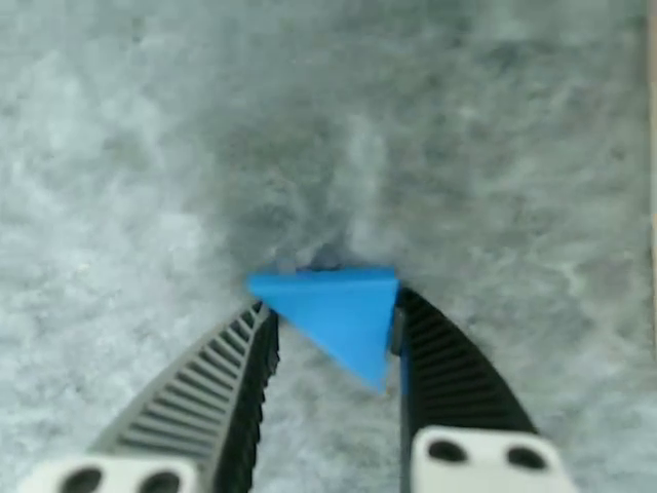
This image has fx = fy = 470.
Input: what depth is the spot at pixel (x=293, y=382) at
[A] 7 cm
[B] 13 cm
Output: B
Input: Compare the depth of the spot at pixel (x=35, y=437) and the spot at pixel (x=459, y=355). Which is farther?
[A] the spot at pixel (x=35, y=437)
[B] the spot at pixel (x=459, y=355)
Output: A
Input: Farther one, the spot at pixel (x=323, y=156) or the spot at pixel (x=547, y=379)?
[A] the spot at pixel (x=547, y=379)
[B] the spot at pixel (x=323, y=156)
Output: A
Input: Measure the spot at pixel (x=626, y=395) to the spot at pixel (x=293, y=382), straight line.
[A] 18 cm
[B] 9 cm
Output: B
Input: How far apart are the spot at pixel (x=547, y=379) and the spot at pixel (x=459, y=355) in real space, point to point?
[A] 10 cm
[B] 4 cm
[C] 21 cm
Output: B
Input: How far away does the spot at pixel (x=385, y=454) sit from the point where this was shot?
[A] 9 cm
[B] 14 cm
Output: B
